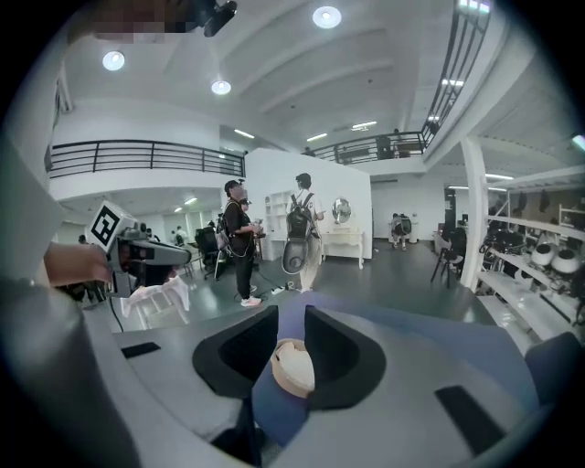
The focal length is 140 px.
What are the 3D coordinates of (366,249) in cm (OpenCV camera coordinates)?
(179.3, 30.5, 306.2)

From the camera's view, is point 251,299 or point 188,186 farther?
point 188,186

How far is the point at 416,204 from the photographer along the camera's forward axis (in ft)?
13.505

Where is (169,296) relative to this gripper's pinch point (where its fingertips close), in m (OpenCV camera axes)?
(-1.225, 0.551, 0.930)

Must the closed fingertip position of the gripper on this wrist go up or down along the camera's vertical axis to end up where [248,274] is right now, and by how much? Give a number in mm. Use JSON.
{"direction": "down", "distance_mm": 483}

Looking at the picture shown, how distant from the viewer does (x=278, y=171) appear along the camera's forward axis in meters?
3.796

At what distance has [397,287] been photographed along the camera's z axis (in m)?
1.889

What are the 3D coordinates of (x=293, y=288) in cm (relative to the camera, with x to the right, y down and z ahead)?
(2.4, 91.3, 232.3)

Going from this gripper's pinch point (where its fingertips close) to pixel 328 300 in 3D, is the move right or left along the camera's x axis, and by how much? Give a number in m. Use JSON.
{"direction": "right", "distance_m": 0.212}

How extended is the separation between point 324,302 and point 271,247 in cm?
334.9

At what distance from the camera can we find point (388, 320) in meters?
0.504

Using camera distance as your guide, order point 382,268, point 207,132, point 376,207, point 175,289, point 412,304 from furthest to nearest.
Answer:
point 376,207 → point 207,132 → point 382,268 → point 412,304 → point 175,289

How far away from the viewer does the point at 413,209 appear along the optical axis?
4.216 meters

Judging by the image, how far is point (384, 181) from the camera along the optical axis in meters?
4.535

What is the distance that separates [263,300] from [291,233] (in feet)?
3.898

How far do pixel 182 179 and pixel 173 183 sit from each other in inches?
10.70

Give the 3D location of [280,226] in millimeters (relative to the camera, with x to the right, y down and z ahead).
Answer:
(-361, -298, 3991)

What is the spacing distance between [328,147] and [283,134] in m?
3.324

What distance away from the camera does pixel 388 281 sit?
209.7 centimetres

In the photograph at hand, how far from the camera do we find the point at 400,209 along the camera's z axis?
448.2 centimetres

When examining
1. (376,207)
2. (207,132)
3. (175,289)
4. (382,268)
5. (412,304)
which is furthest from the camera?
(376,207)

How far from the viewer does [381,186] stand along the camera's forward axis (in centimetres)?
466.6

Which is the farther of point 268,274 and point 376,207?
point 376,207

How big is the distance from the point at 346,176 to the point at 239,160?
13.356ft

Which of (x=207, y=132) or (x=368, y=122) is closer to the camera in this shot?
(x=207, y=132)

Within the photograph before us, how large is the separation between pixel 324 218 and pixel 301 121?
18.372 ft

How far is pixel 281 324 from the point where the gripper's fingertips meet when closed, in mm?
601
